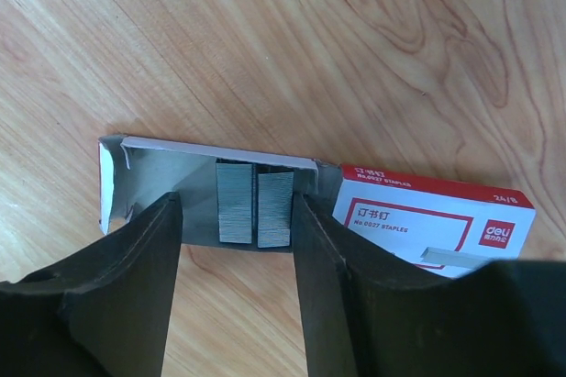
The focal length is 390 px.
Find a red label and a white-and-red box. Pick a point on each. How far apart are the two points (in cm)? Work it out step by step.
Red label: pixel (451, 189), depth ≈ 13.2 cm
White-and-red box: pixel (451, 226), depth ≈ 13.2 cm
Offset across the image ≈ 1.2 cm
Depth offset = 13.2 - 13.2 = 0.0 cm
Total distance = √(offset across the image² + depth offset²) = √(1.2² + 0.0²) = 1.2 cm
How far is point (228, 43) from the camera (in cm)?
12.2
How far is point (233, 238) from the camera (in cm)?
15.2
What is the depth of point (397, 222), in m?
0.133
